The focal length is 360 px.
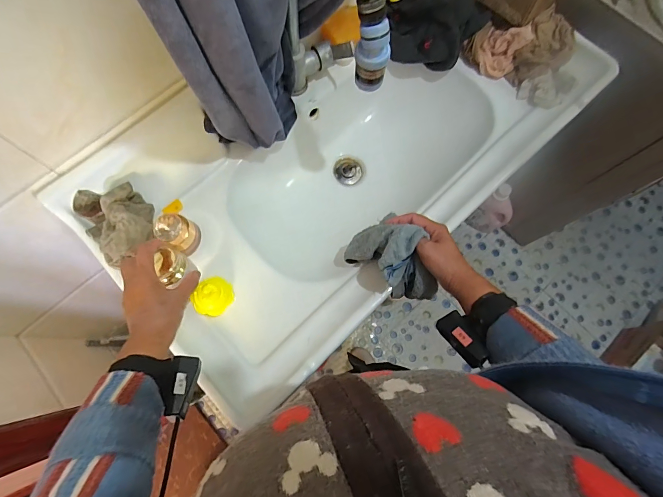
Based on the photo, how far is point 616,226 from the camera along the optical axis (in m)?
1.408

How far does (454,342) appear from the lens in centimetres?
45.3

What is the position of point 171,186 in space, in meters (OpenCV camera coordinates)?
(-0.277, -0.107, 0.617)

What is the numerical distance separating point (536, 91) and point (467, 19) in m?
0.187

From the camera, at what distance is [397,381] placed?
25.2cm

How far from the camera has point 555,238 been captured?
1.397 metres

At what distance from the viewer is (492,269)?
1.392 meters

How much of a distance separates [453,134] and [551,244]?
3.048ft

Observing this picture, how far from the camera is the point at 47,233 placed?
610 mm

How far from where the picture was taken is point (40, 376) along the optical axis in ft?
2.354

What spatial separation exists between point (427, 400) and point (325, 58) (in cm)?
60.8

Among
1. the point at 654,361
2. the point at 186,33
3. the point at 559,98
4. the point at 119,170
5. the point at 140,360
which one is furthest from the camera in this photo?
the point at 654,361

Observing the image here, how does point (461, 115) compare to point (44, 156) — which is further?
point (461, 115)

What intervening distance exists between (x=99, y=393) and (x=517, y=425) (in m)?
0.380

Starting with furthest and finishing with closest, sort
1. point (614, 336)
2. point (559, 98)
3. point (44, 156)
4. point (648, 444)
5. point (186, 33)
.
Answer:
point (614, 336)
point (559, 98)
point (44, 156)
point (186, 33)
point (648, 444)

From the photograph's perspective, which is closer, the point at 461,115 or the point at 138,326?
the point at 138,326

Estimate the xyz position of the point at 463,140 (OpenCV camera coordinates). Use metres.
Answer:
(0.267, -0.218, 0.721)

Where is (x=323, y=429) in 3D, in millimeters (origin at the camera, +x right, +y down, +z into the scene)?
(-5, 106, 208)

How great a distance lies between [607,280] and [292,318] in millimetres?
1366

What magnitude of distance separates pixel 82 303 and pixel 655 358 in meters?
1.713

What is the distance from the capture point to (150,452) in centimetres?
35.0

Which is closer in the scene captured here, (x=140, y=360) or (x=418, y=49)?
(x=140, y=360)

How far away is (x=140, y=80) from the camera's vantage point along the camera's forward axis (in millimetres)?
534
